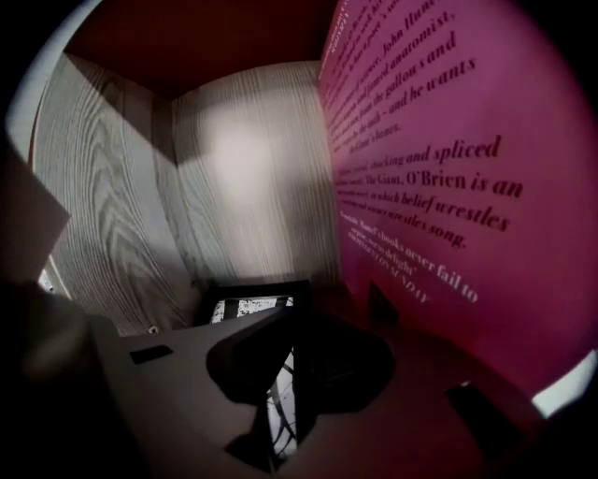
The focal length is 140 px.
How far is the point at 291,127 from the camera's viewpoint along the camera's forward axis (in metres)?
0.105

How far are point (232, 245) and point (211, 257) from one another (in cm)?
3.1

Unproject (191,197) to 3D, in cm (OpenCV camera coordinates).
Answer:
(-11.4, -4.2, 11.9)

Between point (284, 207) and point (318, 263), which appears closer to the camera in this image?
point (284, 207)

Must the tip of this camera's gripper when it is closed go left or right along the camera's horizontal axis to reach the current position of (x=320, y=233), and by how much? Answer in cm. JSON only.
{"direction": "right", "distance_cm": 2.7}

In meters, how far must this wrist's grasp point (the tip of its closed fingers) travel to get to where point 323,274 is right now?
0.068

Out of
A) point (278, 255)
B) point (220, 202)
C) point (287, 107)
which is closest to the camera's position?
point (287, 107)

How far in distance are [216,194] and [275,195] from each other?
0.059 meters

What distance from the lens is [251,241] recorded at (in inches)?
5.65

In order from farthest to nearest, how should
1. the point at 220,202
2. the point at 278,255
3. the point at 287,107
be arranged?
the point at 278,255 → the point at 220,202 → the point at 287,107

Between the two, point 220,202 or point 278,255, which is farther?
point 278,255

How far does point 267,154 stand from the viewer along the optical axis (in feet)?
0.372

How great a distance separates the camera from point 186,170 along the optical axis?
4.31 inches

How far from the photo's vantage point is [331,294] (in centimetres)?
16.4

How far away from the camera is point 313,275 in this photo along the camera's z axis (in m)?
0.165

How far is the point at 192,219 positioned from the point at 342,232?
158mm

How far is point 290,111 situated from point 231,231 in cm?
12.8

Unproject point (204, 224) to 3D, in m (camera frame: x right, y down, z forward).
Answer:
(-0.103, -0.014, 0.131)

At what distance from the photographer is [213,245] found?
0.458 ft

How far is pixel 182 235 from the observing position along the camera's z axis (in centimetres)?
11.1

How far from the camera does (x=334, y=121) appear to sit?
91mm

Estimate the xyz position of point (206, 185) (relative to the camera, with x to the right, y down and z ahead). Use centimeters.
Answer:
(-9.3, -5.2, 11.8)

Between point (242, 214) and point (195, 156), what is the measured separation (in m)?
0.076

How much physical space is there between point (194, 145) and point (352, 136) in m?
0.141

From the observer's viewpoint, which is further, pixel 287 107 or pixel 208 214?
pixel 208 214

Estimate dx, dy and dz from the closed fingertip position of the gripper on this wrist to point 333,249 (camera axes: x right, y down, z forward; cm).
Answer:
(4.1, -4.1, 4.9)
